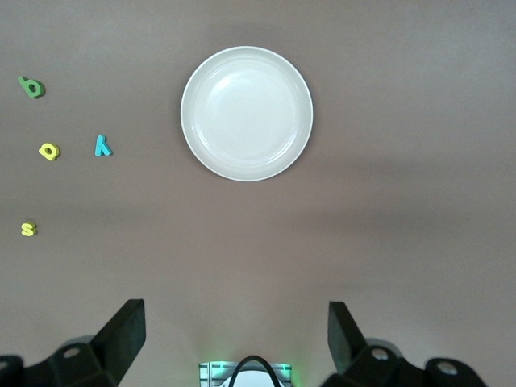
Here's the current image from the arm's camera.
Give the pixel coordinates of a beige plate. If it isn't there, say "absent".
<247, 113>
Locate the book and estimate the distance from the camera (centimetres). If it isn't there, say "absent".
absent
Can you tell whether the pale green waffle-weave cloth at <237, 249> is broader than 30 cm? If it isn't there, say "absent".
absent
